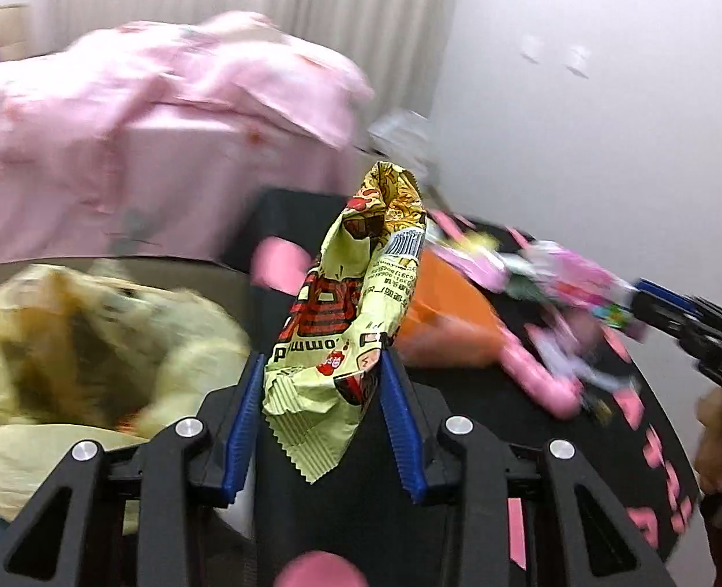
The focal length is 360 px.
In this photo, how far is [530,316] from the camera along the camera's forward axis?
422mm

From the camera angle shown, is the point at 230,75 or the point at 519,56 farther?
the point at 519,56

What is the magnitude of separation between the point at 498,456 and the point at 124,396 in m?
0.364

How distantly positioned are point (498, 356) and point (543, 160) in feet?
3.395

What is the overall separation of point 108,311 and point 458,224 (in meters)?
0.502

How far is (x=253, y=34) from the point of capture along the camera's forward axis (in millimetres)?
541

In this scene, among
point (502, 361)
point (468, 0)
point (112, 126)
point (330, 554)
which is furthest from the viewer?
point (468, 0)

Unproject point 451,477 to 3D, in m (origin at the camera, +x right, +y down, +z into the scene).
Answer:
(0.021, 0.040, 0.068)

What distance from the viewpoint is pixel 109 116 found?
39.7 centimetres

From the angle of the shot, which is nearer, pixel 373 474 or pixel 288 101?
pixel 373 474

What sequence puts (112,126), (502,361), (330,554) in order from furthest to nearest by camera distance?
(112,126) > (502,361) > (330,554)

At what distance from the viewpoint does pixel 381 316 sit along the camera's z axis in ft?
0.403

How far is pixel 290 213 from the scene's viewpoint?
1.373 feet

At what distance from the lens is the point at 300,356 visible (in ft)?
0.385

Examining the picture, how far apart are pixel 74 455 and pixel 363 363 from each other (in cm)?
8.5

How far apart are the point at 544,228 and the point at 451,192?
0.765 meters

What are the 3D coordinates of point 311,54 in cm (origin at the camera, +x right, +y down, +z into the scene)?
(-7.1, -39.1, 48.3)

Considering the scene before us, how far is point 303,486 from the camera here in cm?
18.7

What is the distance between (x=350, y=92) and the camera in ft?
1.717

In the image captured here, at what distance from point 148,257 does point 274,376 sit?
2.024 ft

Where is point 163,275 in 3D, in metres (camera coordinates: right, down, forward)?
(-0.383, -0.033, 0.614)

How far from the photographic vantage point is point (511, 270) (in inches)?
16.05

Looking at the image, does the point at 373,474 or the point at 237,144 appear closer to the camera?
the point at 373,474
